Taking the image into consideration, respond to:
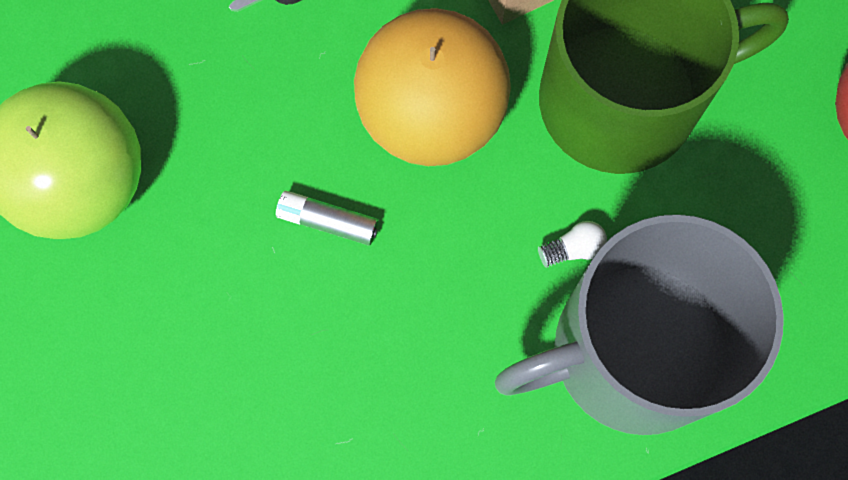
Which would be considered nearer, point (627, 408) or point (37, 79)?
point (627, 408)

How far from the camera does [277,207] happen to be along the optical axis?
56.0cm

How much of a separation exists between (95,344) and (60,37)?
16.8 centimetres

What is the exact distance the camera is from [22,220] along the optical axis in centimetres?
52.2

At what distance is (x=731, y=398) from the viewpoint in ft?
1.503

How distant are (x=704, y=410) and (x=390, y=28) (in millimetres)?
228

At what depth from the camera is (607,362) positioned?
54.9 centimetres

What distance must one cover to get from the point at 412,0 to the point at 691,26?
5.85 inches

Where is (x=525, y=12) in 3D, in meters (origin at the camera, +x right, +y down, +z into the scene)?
(0.054, -0.122, 0.598)

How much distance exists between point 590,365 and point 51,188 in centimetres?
25.5

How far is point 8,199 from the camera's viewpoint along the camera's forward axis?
515mm

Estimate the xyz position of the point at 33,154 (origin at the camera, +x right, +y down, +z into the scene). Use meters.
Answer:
(-0.177, -0.039, 0.508)

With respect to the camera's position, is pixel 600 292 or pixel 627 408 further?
pixel 600 292

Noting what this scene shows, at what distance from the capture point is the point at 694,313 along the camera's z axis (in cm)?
55.5

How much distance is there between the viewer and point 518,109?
58.7 centimetres

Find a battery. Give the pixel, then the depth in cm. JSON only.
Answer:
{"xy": [327, 218], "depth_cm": 55.8}

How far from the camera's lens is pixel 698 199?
0.574 m

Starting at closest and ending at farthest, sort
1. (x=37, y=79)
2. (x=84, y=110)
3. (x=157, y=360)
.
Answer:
(x=84, y=110)
(x=157, y=360)
(x=37, y=79)
